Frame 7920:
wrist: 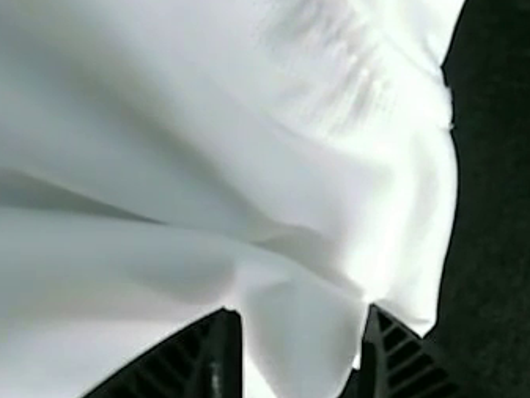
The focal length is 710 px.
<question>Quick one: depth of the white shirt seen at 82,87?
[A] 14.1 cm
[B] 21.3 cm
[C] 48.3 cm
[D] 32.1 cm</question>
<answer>[A]</answer>
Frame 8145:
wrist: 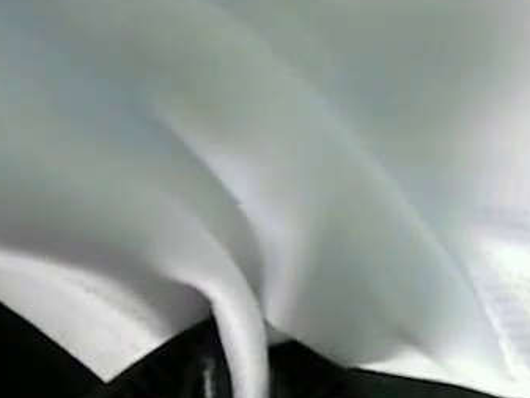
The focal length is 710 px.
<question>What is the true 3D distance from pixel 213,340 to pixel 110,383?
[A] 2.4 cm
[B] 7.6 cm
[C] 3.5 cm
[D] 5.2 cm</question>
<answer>[A]</answer>
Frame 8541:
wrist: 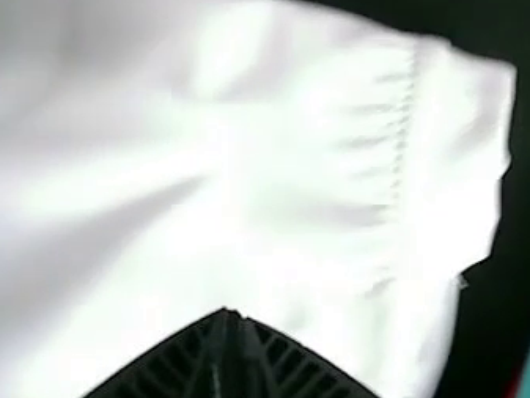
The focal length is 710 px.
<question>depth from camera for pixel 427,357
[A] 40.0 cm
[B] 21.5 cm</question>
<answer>[B]</answer>
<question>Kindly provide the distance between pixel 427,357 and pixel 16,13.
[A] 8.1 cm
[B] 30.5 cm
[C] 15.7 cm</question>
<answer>[C]</answer>
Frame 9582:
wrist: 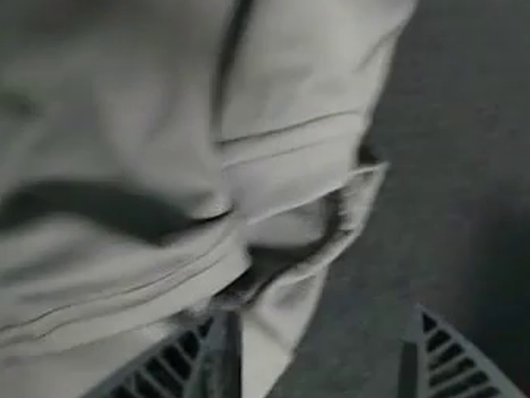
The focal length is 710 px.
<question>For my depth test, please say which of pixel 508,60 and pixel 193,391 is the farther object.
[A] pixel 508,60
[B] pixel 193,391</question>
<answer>[A]</answer>
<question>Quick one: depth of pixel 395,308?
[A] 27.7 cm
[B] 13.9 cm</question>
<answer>[A]</answer>
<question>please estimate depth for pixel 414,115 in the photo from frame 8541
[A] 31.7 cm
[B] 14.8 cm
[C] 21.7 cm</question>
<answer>[C]</answer>
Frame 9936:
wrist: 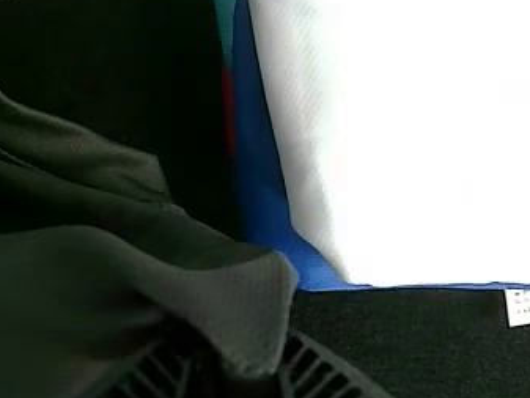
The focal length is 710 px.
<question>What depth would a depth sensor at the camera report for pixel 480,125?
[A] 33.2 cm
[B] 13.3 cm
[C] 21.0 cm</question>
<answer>[C]</answer>
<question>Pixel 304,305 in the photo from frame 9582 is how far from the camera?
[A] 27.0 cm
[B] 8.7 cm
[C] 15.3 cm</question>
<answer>[A]</answer>
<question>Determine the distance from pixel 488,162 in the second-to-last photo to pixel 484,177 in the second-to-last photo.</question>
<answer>0.6 cm</answer>
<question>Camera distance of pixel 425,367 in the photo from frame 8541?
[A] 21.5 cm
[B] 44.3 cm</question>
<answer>[A]</answer>
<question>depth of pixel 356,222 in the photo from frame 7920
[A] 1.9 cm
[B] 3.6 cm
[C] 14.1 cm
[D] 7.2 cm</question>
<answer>[C]</answer>
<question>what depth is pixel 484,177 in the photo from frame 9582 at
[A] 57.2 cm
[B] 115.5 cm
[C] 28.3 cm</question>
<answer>[C]</answer>
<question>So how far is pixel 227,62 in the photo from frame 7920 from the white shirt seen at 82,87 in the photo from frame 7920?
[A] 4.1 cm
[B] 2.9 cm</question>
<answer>[B]</answer>
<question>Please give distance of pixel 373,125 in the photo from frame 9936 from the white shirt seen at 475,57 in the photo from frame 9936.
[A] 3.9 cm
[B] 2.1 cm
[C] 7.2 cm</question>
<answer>[A]</answer>
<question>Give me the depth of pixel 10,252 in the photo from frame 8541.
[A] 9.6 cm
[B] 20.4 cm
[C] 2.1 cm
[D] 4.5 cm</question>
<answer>[B]</answer>
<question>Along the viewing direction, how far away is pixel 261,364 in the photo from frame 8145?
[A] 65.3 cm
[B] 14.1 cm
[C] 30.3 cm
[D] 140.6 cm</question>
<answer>[B]</answer>
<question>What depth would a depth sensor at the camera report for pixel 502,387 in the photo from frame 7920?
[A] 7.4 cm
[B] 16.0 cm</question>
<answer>[B]</answer>
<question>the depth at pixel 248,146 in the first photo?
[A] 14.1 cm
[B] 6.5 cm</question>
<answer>[A]</answer>
